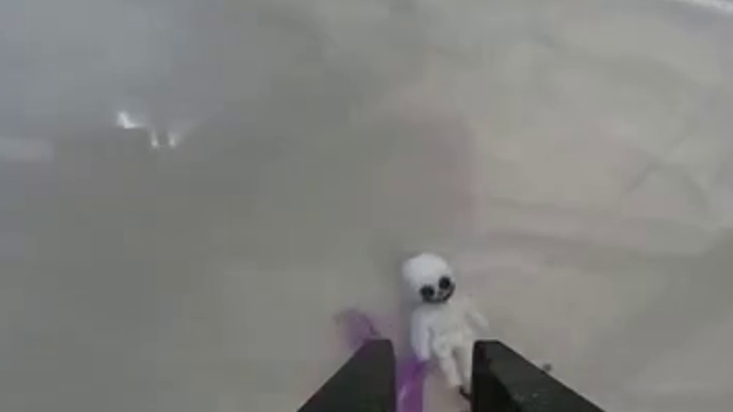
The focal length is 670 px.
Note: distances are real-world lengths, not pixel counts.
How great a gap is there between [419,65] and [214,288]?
2.99 inches

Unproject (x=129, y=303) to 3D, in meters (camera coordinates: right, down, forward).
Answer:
(-0.059, 0.025, 0.171)

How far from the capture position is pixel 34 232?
164mm

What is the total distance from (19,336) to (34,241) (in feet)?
0.082

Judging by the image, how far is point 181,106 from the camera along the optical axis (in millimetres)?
164

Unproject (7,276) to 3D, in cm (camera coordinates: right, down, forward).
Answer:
(-8.6, 1.7, 16.5)

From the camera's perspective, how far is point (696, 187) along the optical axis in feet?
0.622

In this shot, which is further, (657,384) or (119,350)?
(657,384)

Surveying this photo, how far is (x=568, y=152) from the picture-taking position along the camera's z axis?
0.181m

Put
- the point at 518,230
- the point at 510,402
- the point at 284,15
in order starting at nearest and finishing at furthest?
1. the point at 510,402
2. the point at 284,15
3. the point at 518,230

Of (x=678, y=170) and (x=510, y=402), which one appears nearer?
(x=510, y=402)

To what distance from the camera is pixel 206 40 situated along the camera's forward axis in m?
0.162

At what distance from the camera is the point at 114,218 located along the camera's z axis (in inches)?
6.54

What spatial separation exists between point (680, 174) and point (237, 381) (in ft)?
0.440

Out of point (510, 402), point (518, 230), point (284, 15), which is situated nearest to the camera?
point (510, 402)

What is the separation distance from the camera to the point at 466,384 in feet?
0.603

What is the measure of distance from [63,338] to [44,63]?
0.217 feet

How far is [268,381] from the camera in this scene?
0.593 feet

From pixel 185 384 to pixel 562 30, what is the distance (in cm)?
13.3

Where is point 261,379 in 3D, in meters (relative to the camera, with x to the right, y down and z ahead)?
(-0.028, 0.047, 0.181)

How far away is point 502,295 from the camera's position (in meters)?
0.187

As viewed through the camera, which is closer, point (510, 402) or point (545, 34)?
point (510, 402)

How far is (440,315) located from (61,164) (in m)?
0.101
